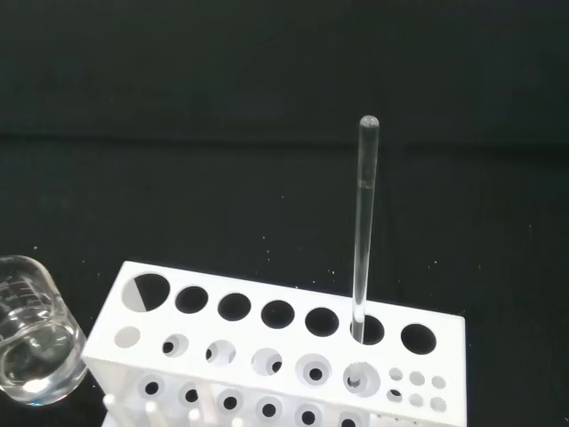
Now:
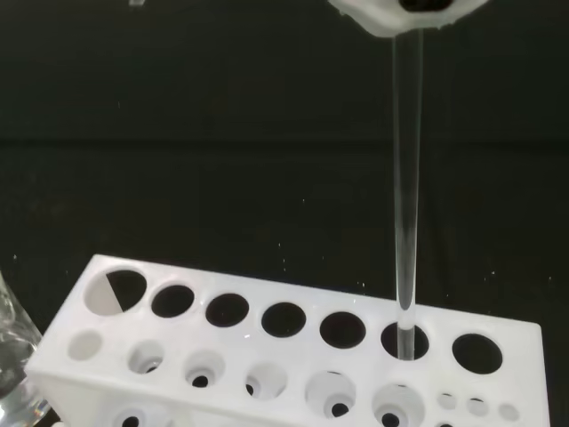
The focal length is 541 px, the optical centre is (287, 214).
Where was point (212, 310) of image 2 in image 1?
[223, 306]
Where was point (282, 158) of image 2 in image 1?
[264, 159]
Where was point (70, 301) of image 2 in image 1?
[110, 300]
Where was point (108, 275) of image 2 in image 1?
[136, 277]
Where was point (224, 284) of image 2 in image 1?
[230, 285]
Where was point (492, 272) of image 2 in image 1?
[437, 263]
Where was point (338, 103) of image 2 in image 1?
[312, 106]
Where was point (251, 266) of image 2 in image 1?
[241, 258]
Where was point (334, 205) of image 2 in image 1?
[310, 203]
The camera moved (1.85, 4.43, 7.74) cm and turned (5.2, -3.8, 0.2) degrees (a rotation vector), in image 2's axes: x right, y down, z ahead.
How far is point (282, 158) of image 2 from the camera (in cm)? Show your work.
Match in image 1: (264, 159)
Lens distortion: small
With the camera's turn undone = (264, 159) rotated by (-5.2, 3.8, -0.2) degrees = (300, 208)
Disparity in y = 208 - 158 = 50 px
Pixels from centre = 208 - 214 = -6 px
Depth = (focal length × move down - pixels from centre × move ahead) / disparity = (541 × 4.43 - (-6) × 7.74) / 50 = (2396.63 - (-46.44)) / 50 = 2443.07 / 50 = 48.9 cm
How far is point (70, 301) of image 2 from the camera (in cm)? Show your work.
Match in image 1: (110, 300)
Lens distortion: small
With the camera's turn undone = (110, 300) rotated by (-5.2, 3.8, -0.2) degrees = (146, 350)
Disparity in x = 146 - 70 = 76 px
Pixels from centre = 146 - 287 = -141 px
Depth = (focal length × move right - pixels from centre × move ahead) / disparity = (541 × 1.85 - (-141) × 7.74) / 76 = (1000.85 - (-1091.34)) / 76 = 2092.19 / 76 = 27.5 cm
